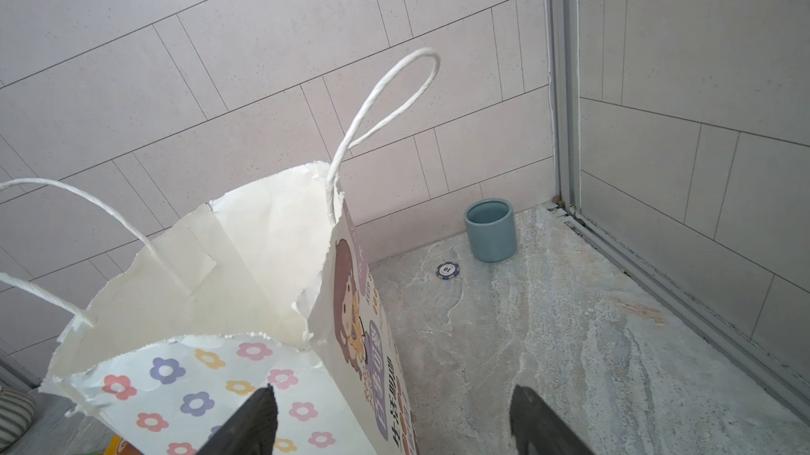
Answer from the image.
(1) In this image, is the blue-grey cup less than 68cm from the tips of the fingers? Return a boolean.
Solution: true
(2) 50cm forward along the gripper axis — would that still leave it short of the blue poker chip? Return a boolean.
Solution: false
(3) need to line the fingers up with the blue poker chip, which way, left or right? Tell me briefly.
Solution: Right, no doubt.
